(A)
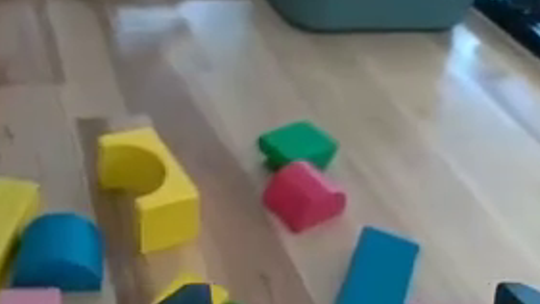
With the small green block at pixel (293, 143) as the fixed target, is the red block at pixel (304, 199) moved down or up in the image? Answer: up
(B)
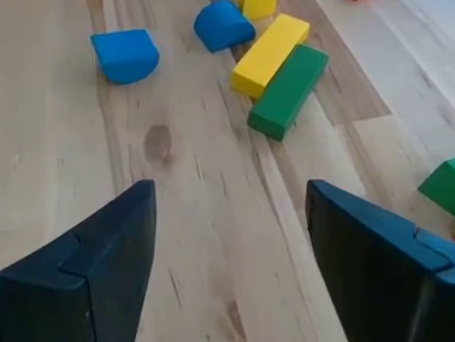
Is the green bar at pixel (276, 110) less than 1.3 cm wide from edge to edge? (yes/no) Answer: no
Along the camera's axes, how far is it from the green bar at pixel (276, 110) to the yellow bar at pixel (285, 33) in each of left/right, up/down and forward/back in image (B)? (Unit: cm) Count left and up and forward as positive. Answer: [-1.5, +5.7, +4.2]
